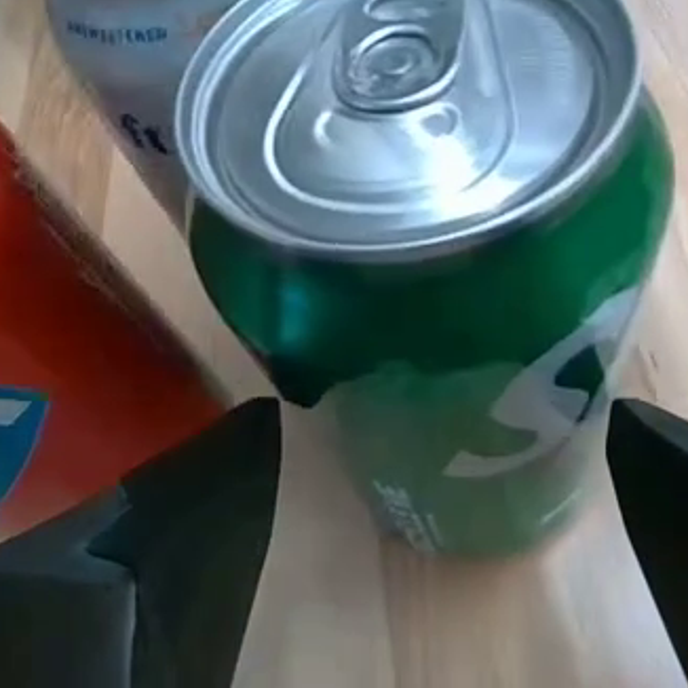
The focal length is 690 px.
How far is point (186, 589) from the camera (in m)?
0.070
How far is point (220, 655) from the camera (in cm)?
8.0
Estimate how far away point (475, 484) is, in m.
0.106
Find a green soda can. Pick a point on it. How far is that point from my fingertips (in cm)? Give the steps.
Where the fingertips would meet: pixel (445, 432), depth ≈ 10.9 cm
Green soda can: pixel (427, 159), depth ≈ 7.1 cm
Forward = object depth - fingertip depth = 7.1 - 10.9 = -3.8 cm
Right of the fingertips ≈ -0.5 cm
Down from the fingertips ≈ -3.5 cm
Straight-line distance = √(forward² + right² + down²) = √((-3.8)² + (-0.5)² + (-3.5)²) = 5.2 cm
